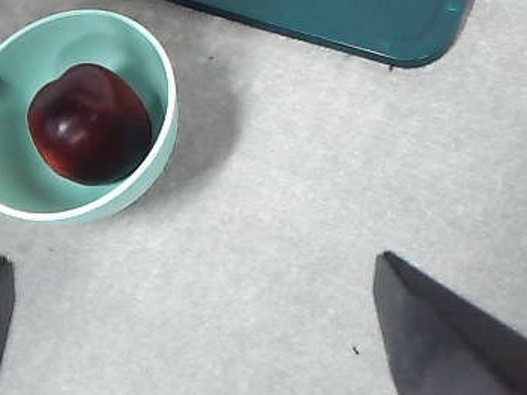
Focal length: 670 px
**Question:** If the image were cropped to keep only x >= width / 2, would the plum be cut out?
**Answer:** yes

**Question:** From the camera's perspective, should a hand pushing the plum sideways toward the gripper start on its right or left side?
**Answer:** left

